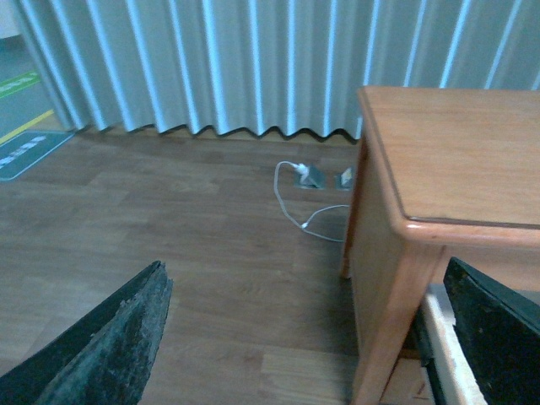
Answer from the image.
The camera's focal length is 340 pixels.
[INFO] pixel (x=175, y=197) compared to pixel (x=342, y=353), nearer: pixel (x=342, y=353)
[INFO] deeper object, pixel (x=69, y=385) vs pixel (x=237, y=36): pixel (x=237, y=36)
[INFO] pixel (x=218, y=169) distance from viewpoint: 1.48m
[INFO] camera-to-pixel (x=451, y=53) distance: 1.35m
[INFO] pixel (x=310, y=80) range from camera: 1.55m
[INFO] line length pixel (x=218, y=169) to pixel (x=451, y=53): 1.07m
